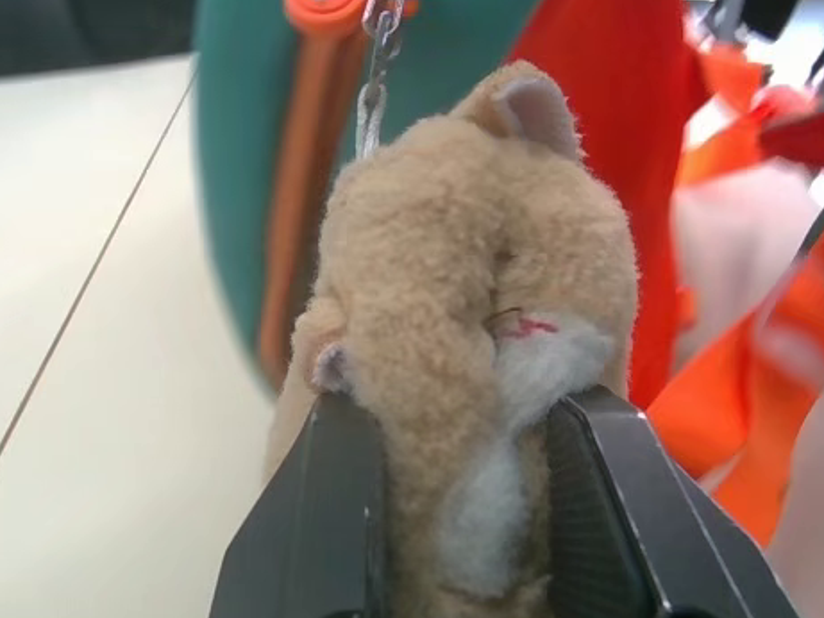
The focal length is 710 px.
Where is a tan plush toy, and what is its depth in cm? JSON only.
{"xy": [474, 395], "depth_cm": 7.8}
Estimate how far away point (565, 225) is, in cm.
8.7
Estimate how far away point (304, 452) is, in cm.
6.9
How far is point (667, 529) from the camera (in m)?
0.06
